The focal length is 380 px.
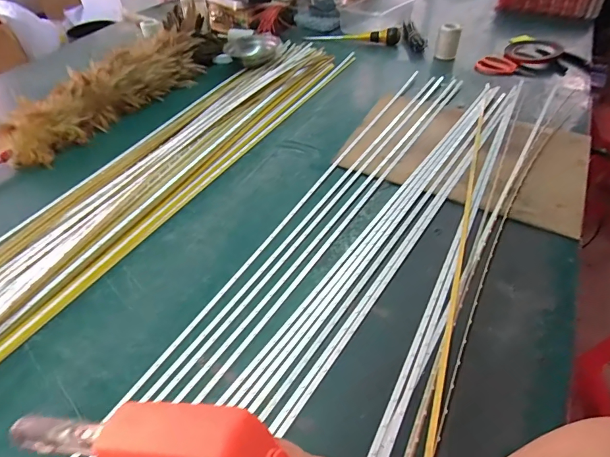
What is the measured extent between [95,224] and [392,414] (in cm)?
43.8

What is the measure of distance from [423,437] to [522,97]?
634mm

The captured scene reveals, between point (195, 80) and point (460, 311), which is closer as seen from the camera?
point (460, 311)

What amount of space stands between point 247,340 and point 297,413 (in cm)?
9.1

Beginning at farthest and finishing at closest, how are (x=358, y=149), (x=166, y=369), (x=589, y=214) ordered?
(x=589, y=214), (x=358, y=149), (x=166, y=369)

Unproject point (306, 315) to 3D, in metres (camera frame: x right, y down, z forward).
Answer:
(0.002, 0.097, 0.425)

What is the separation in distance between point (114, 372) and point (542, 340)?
1.444 ft

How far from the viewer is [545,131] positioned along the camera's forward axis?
63.1cm

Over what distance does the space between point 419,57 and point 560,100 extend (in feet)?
1.046

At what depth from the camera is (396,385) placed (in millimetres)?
365

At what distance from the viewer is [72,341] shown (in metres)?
0.412

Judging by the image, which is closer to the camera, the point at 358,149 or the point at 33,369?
the point at 33,369

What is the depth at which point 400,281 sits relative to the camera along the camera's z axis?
0.437 m

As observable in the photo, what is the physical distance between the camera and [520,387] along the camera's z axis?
36.3 cm

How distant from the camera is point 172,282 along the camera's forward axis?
0.458m

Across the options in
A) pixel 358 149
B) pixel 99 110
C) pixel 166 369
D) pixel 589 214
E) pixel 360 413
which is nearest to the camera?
pixel 360 413

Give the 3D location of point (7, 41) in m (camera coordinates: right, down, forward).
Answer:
(-1.651, -1.040, 2.107)

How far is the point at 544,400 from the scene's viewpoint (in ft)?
1.141

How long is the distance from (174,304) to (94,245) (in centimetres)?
15.4

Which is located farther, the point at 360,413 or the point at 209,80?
the point at 209,80

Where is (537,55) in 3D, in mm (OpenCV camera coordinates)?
(532, -396, 869)

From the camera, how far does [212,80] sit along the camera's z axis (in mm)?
848

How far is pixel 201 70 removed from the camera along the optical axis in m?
0.848
